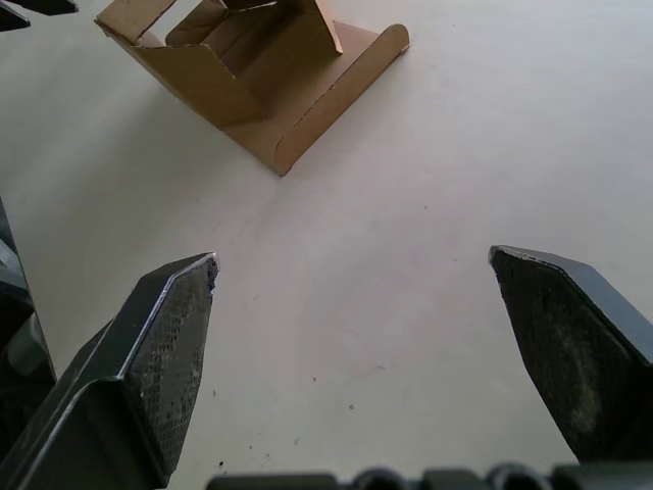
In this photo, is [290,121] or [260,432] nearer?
[260,432]

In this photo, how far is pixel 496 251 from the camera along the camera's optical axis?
100 mm

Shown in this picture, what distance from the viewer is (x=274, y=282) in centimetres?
17.1

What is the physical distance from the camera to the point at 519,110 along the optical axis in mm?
156

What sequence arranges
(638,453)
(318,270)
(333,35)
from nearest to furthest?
(638,453), (318,270), (333,35)

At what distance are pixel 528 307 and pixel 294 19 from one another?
0.25m

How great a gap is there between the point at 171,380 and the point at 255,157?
0.522 feet

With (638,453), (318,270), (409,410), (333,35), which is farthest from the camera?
(333,35)

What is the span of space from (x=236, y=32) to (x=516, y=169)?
0.23 metres

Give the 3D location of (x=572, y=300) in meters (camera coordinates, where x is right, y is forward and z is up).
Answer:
(0.043, 0.069, -0.010)

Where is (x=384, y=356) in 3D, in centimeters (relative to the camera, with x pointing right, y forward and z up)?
(2.0, 13.6, -3.8)

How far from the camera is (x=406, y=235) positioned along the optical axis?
154 millimetres

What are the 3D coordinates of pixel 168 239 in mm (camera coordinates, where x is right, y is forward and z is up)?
(-83, 213, 3)

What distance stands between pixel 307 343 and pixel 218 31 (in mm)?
250

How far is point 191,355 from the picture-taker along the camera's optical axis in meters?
0.08

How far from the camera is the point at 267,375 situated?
0.15 meters

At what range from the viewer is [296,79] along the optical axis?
23.2cm

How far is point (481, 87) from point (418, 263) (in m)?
0.09

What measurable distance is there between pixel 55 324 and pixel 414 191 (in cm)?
20.4

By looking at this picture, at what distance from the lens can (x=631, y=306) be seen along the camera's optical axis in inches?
2.57

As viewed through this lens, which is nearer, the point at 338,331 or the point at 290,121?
the point at 338,331

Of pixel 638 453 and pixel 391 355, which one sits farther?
pixel 391 355

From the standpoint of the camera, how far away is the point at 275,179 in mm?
200
